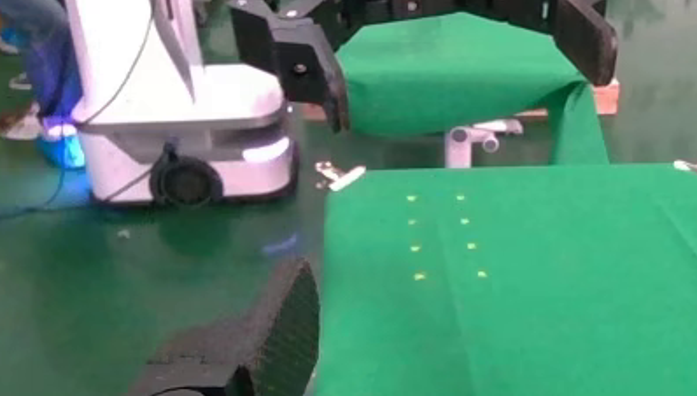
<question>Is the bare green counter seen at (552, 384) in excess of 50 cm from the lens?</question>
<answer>Yes.</answer>
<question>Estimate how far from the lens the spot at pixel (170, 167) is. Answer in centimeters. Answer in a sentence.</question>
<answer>The estimated depth of the spot at pixel (170, 167) from the camera is 210.7 cm.</answer>
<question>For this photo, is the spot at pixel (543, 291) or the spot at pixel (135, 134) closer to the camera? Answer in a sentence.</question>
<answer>Between the spot at pixel (543, 291) and the spot at pixel (135, 134), the lens is nearest to the spot at pixel (543, 291).</answer>
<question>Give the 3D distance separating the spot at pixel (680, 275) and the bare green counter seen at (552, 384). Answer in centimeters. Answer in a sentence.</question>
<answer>The straight-line distance between the spot at pixel (680, 275) and the bare green counter seen at (552, 384) is 24.9 cm.</answer>
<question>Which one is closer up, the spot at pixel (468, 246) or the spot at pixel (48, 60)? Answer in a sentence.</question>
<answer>Of the spot at pixel (48, 60) and the spot at pixel (468, 246), the one nearer the lens is the spot at pixel (468, 246).</answer>
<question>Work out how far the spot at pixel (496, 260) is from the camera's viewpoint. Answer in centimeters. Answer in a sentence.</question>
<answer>Looking through the camera, the spot at pixel (496, 260) is about 93.6 cm away.</answer>
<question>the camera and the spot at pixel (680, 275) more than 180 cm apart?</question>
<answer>No.</answer>
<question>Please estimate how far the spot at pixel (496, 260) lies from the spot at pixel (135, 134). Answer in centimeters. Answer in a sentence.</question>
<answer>The actual distance between the spot at pixel (496, 260) and the spot at pixel (135, 134) is close to 135.0 cm.</answer>
